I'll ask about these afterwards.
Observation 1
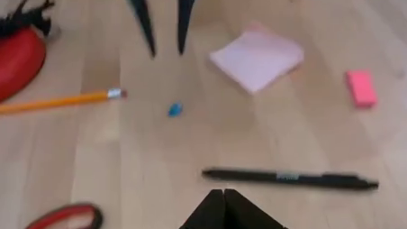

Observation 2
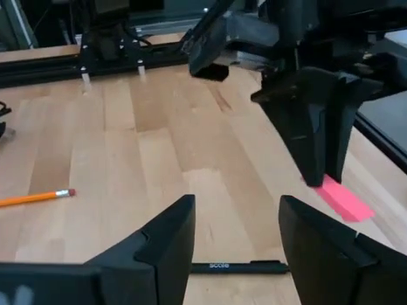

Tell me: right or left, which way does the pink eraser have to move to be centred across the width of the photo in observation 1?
left
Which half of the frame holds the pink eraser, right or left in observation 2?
right
